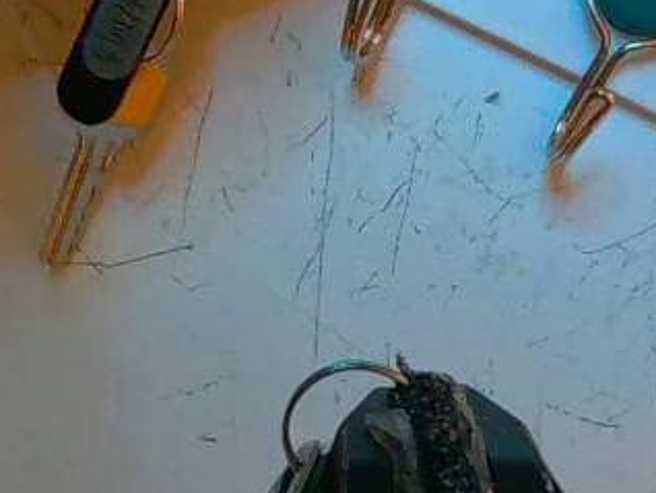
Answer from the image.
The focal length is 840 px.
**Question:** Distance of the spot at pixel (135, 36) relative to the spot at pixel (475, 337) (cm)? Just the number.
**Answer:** 9.2

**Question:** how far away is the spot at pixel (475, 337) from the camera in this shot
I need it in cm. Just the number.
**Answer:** 17.2

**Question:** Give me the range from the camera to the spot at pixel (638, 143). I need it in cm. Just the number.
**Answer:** 17.1

